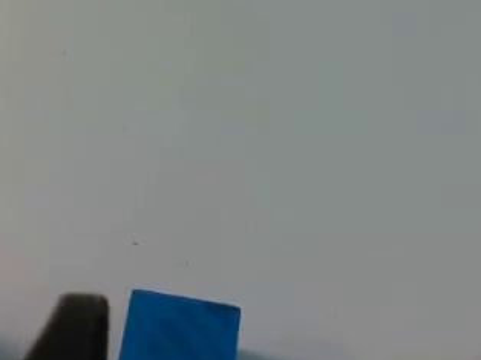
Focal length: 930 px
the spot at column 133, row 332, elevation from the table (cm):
5.0
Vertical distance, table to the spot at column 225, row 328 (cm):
5.1
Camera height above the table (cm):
43.2
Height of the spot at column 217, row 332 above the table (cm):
5.0
